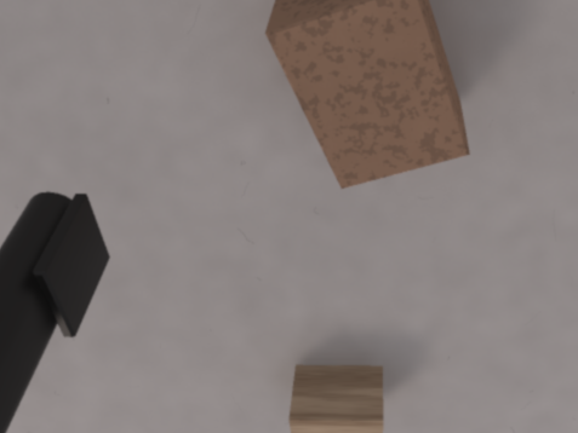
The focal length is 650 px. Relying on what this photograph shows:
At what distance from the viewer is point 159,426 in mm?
410

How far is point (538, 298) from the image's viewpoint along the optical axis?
0.30 m

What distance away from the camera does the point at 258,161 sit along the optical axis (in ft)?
0.88

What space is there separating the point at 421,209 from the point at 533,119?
6.2 centimetres

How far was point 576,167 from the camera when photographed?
0.25 m

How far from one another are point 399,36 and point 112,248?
0.18 meters

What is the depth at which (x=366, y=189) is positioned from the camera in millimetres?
270

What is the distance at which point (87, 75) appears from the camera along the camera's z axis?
9.80 inches

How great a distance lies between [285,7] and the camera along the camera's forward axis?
0.20 meters

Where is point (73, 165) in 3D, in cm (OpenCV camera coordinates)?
(-8.8, -2.1, 27.9)

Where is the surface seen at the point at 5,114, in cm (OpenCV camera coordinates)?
(-10.9, -4.0, 26.5)

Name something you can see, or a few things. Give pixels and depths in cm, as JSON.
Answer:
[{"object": "box", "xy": [370, 68], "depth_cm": 19.5}, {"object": "block", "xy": [337, 408], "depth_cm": 33.3}]

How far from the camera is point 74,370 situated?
1.240 ft
